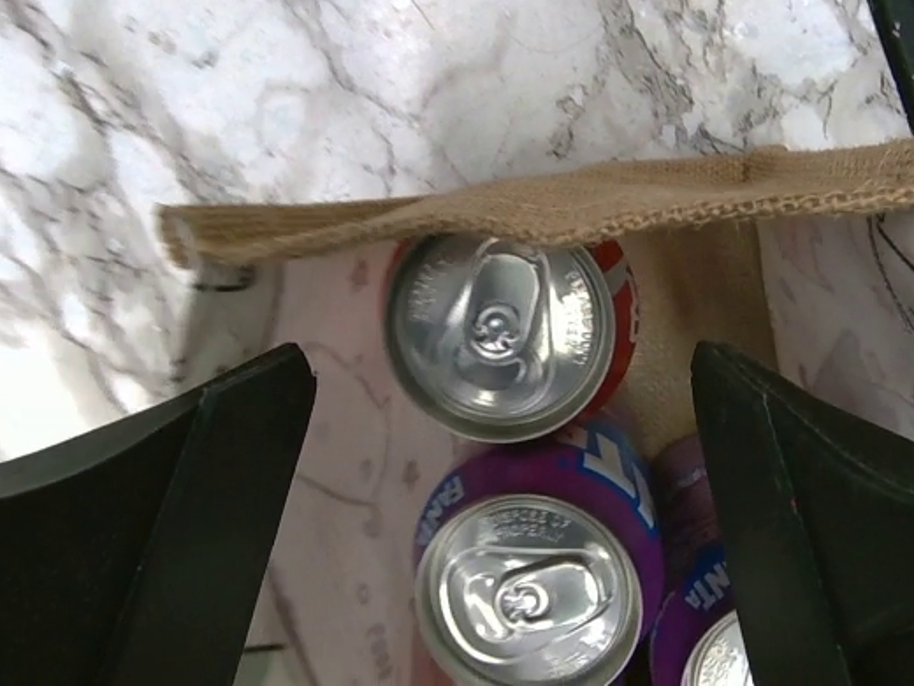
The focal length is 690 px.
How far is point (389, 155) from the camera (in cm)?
27.4
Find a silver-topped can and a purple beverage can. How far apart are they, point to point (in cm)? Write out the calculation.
Silver-topped can: at (510, 335), depth ≈ 15.6 cm
Purple beverage can: at (536, 537), depth ≈ 16.1 cm
Gap in the image plane ≈ 4.8 cm
Depth gap = 16.1 - 15.6 = 0.5 cm
Total distance = √(gap in the image plane² + depth gap²) = √(4.8² + 0.5²) = 4.8 cm
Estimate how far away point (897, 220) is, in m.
0.125
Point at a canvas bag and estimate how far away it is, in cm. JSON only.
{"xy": [747, 250], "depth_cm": 25.8}
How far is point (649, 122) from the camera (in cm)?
26.2
